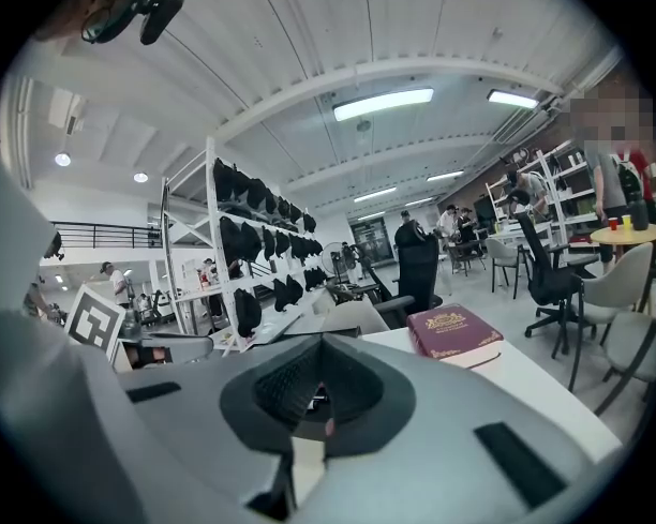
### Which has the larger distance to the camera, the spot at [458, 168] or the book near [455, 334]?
the spot at [458, 168]

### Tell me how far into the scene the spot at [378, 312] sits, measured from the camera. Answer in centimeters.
75.4 cm

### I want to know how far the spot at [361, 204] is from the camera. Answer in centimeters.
428.4 cm

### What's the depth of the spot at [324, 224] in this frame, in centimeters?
444.7 cm

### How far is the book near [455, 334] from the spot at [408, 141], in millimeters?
3584 mm

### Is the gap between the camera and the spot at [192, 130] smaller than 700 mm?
no

